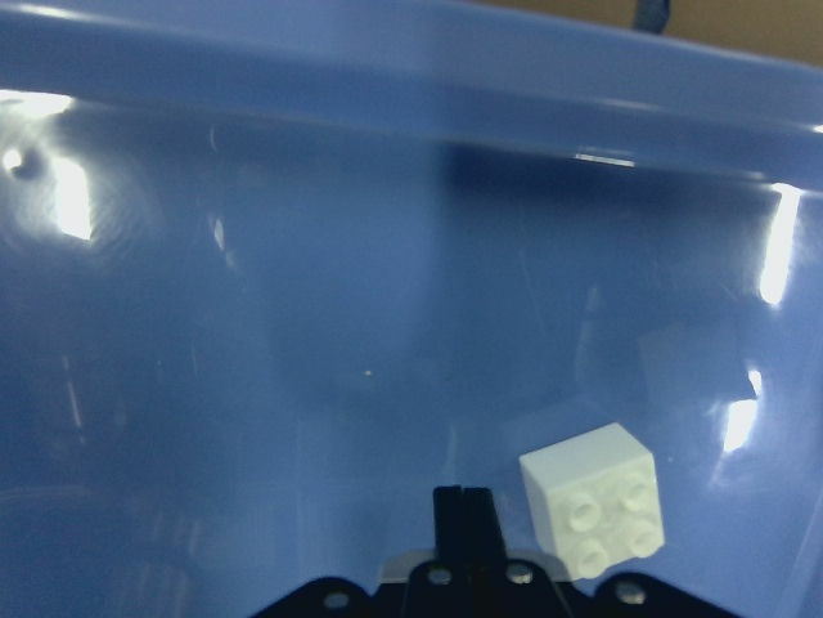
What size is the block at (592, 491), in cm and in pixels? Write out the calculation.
Real size ≈ 3.6 cm
Endpoints: (574, 438), (618, 563)
Size in pixels = √((618 − 574)² + (563 − 438)²) = 133 px
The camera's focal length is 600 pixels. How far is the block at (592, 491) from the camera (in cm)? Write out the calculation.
Distance from the camera = focal length × real size / size in pixels = 600 × 3.6 / 133 = 16.2 cm
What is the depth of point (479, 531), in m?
0.133
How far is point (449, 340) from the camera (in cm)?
15.9
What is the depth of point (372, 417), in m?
0.161
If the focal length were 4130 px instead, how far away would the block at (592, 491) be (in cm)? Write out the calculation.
Distance from the camera = focal length × real size / size in pixels = 4130 × 3.6 / 133 = 111.8 cm
